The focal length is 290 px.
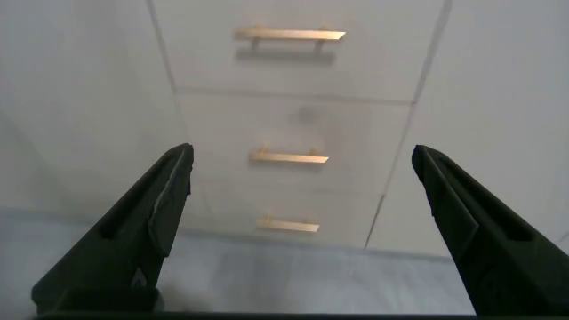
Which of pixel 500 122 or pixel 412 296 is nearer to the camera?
pixel 500 122

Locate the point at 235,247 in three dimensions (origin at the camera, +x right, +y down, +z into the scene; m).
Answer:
(-0.147, 0.267, 0.892)

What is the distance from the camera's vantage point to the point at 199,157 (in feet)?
1.985

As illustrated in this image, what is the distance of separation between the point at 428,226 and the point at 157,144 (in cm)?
63.8

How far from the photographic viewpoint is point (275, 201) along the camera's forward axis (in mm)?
676

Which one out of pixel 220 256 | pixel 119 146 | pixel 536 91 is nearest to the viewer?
pixel 536 91

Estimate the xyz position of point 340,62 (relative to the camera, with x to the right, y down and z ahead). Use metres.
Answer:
(0.085, -0.145, 0.432)

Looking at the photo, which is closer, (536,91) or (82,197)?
(536,91)

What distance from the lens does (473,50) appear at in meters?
0.398

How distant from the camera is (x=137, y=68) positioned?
1.577 feet

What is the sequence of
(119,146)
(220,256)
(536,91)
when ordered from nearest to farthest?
(536,91)
(119,146)
(220,256)

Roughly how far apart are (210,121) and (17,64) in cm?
34.3

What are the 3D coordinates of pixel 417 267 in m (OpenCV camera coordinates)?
(0.387, 0.309, 0.840)

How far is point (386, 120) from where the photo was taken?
1.623 feet

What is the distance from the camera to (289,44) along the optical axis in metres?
0.420

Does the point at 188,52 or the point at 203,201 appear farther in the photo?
the point at 203,201

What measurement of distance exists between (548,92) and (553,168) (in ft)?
0.597

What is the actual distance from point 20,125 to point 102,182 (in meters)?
0.199

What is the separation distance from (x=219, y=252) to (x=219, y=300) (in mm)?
138

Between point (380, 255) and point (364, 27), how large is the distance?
68.7cm

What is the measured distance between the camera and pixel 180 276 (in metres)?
0.834

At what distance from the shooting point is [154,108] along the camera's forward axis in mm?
538

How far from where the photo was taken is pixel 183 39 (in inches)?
17.16
